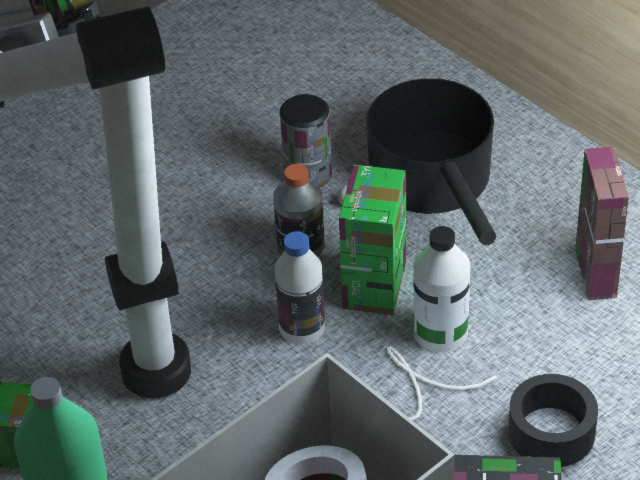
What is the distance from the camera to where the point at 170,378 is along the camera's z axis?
2.20 m

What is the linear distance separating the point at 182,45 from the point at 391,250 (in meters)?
0.64

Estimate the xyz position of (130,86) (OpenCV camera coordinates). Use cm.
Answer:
(-18.5, -15.0, 177.1)

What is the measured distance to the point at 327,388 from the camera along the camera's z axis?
2067mm

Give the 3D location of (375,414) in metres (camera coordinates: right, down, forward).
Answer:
(0.062, 0.194, 2.012)

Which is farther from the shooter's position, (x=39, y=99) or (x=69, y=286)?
(x=39, y=99)

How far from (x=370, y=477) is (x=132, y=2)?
1.83 metres

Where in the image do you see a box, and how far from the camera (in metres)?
(373, 239), 2.205 metres

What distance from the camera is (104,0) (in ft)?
12.09

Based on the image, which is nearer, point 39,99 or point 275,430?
point 275,430

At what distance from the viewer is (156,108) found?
102.05 inches

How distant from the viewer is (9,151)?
99.98 inches

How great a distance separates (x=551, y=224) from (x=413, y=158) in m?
0.22

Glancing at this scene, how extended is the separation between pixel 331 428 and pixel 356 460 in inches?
5.08

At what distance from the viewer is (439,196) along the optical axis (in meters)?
2.40

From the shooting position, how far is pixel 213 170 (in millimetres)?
2497

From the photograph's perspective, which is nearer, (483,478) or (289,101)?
(483,478)

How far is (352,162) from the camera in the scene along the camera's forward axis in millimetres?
2498
